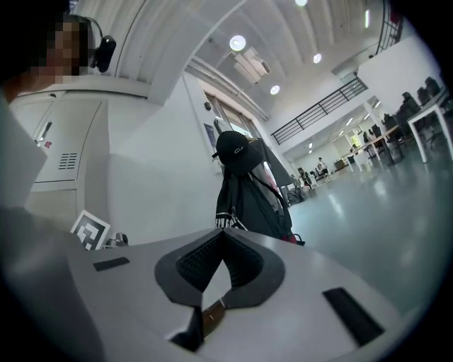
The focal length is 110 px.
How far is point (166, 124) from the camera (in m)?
1.099
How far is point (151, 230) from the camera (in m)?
0.608
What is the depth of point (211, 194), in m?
1.124
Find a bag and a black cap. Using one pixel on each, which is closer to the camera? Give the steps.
Bag: at (243, 206), depth ≈ 40.5 cm
Black cap: at (239, 158), depth ≈ 48.6 cm
Compare the depths: 40.5 < 48.6
Closer: bag
